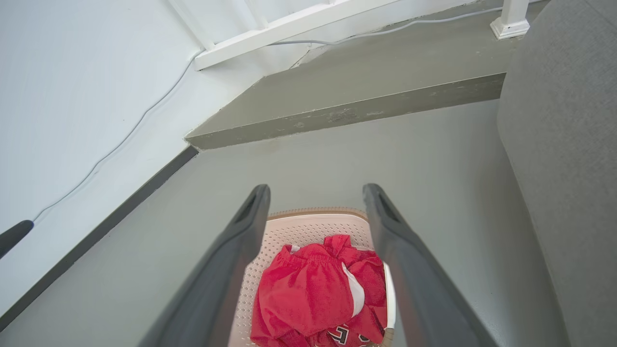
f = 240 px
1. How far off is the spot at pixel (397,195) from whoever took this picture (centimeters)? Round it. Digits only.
46
